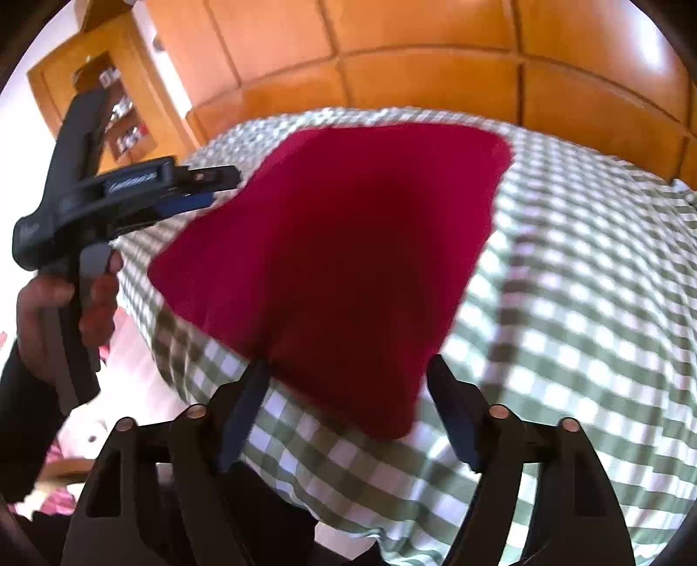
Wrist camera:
Question: Estimate the distance that separates the surface at column 158, row 129 and the surface at column 279, row 115. Give it in centimetres.
Answer: 137.0 centimeters

Question: Determine whether the surface at column 576, row 308 is located at a distance greater than 30 centimeters from the camera. Write 1 for yes and 0 for no.
Answer: 0

Question: How far is the surface at column 515, row 360 from me, looking through this camera? Give it in centimetres.
Answer: 15.0 centimeters

Question: What depth would a depth sensor at the camera report for the surface at column 158, row 129? Give it in centimetres.
Answer: 127.3 centimeters

Question: please estimate depth for the surface at column 285, row 121
Give it in centimetres.
Answer: 60.8 centimeters

Question: Need depth of the surface at column 356, row 379 from the camera. Give it in centimetres.
Answer: 12.3 centimeters

